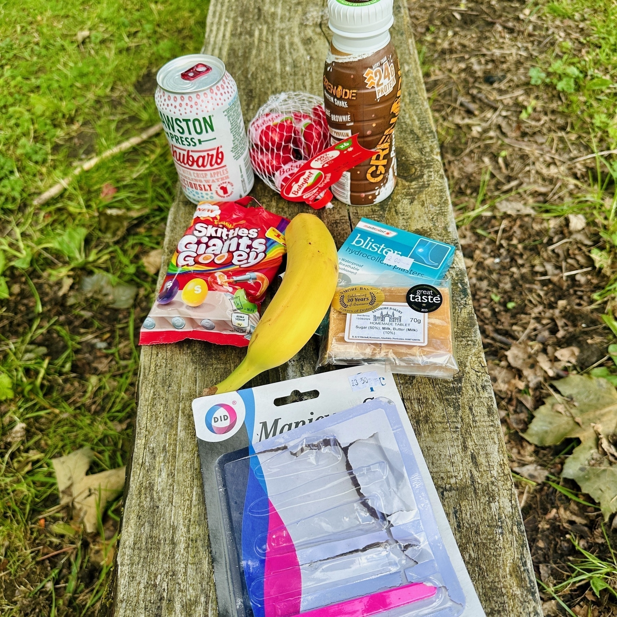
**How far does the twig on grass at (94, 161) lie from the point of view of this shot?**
About 0.928 m.

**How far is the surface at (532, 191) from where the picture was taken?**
The depth is 0.864 m.

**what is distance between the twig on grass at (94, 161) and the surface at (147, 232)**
About 0.137 m, straight-line.

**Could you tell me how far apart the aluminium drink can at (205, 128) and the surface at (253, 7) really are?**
0.324 m

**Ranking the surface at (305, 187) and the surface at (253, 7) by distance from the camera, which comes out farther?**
The surface at (253, 7) is the more distant one.

